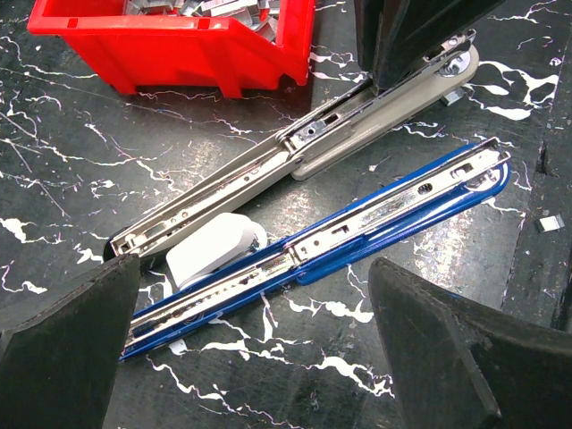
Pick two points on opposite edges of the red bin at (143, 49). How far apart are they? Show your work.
Physical size ~ 16.4 cm
Edges: (72, 49), (309, 49)
Apparent size = 309 - 72 = 237 px
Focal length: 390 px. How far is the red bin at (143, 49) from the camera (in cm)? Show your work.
Distance = focal length * physical size / apparent size = 390 * 16.4 / 237 = 27.0 cm
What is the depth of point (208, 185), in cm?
26.6
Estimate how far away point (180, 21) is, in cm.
22.7
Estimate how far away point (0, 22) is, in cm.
36.7
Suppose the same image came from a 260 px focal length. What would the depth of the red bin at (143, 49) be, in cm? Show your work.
Distance = focal length * physical size / apparent size = 260 * 16.4 / 237 = 18.0 cm
